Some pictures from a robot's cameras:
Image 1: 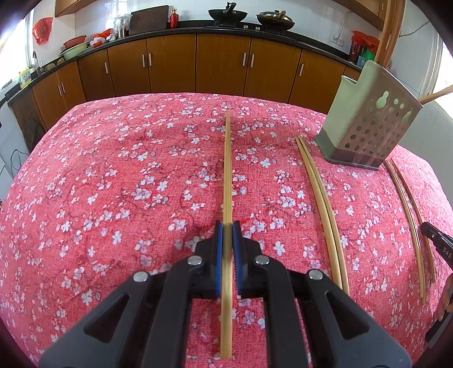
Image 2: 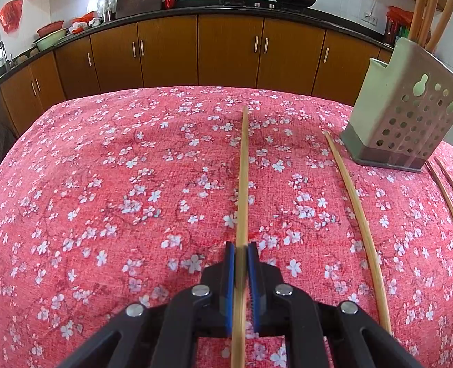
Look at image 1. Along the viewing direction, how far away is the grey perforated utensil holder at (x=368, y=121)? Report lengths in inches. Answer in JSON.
{"estimate_in": 5.7}
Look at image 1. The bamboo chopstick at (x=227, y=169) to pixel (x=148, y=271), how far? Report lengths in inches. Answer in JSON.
{"estimate_in": 4.4}
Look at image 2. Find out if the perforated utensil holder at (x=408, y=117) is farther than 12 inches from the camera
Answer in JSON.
{"estimate": false}
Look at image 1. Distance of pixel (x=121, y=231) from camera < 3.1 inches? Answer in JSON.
{"estimate": false}
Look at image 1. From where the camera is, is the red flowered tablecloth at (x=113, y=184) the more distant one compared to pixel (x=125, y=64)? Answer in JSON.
{"estimate": false}
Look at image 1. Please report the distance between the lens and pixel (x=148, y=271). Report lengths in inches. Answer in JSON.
{"estimate_in": 4.0}
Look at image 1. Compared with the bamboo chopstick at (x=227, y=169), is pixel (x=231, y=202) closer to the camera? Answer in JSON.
{"estimate": true}
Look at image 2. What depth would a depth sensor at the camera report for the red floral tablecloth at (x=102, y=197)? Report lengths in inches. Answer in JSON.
{"estimate_in": 6.0}
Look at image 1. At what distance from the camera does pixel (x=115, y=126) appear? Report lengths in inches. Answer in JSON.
{"estimate_in": 8.0}
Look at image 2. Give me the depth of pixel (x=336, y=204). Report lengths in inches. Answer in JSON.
{"estimate_in": 6.1}
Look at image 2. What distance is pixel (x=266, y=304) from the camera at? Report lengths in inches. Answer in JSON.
{"estimate_in": 2.8}
